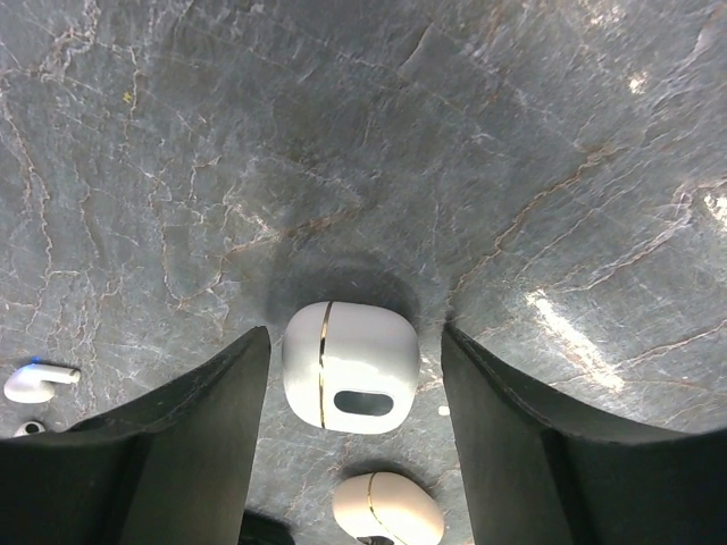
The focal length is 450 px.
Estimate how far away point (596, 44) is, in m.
0.091
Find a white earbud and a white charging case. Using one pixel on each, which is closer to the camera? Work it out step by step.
White earbud: pixel (28, 385), depth ~ 19.1 cm
White charging case: pixel (349, 354), depth ~ 13.0 cm
Compare the depths: 13.0 < 19.1
Closer to the camera: white charging case
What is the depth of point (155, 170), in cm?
12.5
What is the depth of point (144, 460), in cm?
6.2
